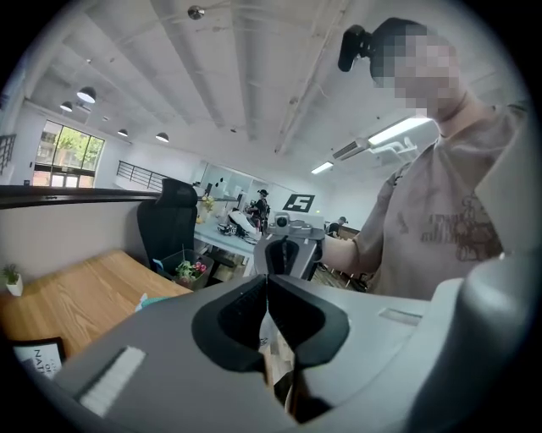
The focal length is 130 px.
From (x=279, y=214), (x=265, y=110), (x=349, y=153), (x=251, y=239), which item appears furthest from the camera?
(x=265, y=110)

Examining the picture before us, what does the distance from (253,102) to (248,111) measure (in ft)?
1.213

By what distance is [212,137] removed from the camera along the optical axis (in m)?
4.714

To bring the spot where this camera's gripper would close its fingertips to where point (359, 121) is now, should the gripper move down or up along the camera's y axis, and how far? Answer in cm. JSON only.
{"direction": "up", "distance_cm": 199.2}

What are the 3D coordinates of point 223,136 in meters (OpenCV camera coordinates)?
(-1.875, -3.291, 4.753)

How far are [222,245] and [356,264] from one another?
106.1cm

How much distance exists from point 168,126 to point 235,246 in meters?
7.002

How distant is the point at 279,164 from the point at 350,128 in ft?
10.427

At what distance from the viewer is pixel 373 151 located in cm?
188.3

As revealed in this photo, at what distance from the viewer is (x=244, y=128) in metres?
4.310

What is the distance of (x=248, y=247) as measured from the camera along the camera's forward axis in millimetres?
1236

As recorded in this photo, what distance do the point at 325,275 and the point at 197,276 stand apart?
10.956ft

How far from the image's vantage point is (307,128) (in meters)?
3.038

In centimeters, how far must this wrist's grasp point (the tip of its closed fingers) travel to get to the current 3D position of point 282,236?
11.2

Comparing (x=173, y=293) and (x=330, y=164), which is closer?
(x=173, y=293)

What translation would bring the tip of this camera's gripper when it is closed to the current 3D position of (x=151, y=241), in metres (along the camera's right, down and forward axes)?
(-0.662, 0.100, 0.453)

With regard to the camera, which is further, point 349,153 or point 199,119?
point 199,119

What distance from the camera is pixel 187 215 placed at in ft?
2.937

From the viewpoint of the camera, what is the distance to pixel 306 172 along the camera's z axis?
5.194 meters

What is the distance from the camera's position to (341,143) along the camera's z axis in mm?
2940

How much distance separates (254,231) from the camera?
1.630 m

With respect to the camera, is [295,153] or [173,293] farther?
[295,153]

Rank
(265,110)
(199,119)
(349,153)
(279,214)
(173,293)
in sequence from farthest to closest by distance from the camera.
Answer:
(199,119), (265,110), (349,153), (173,293), (279,214)

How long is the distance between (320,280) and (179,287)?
312.6cm

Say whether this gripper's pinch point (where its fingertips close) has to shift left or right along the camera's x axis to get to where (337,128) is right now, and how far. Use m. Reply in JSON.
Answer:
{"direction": "right", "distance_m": 1.667}

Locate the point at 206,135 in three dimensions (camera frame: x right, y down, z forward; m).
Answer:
(-2.630, -3.378, 4.666)

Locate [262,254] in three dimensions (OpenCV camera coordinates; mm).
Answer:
(-7, 59, 183)
